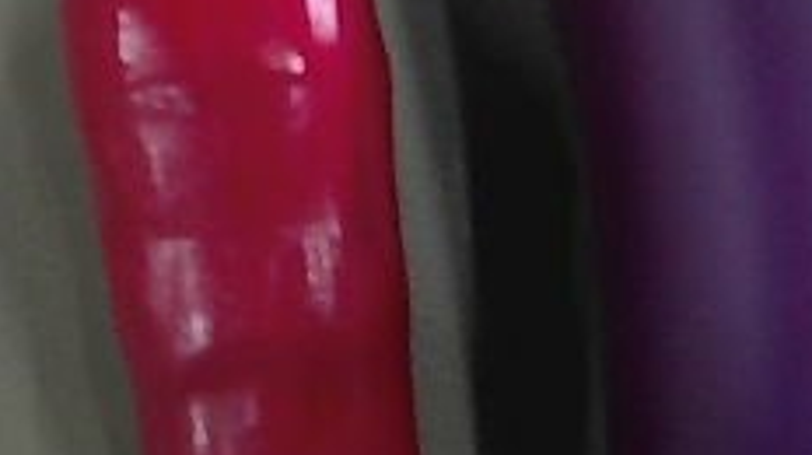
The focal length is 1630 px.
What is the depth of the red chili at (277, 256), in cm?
16.9
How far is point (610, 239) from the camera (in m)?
0.169
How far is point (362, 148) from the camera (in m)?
0.166
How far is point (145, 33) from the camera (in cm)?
16.1
